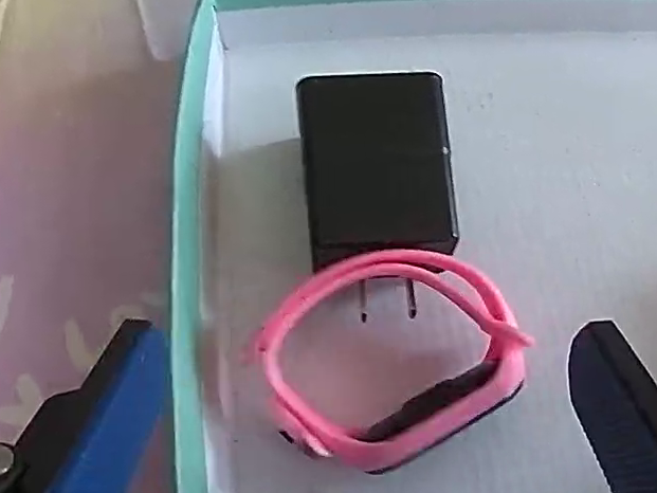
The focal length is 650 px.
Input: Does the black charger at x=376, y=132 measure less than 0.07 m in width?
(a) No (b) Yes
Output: b
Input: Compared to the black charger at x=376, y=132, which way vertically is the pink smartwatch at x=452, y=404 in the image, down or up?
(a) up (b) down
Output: b
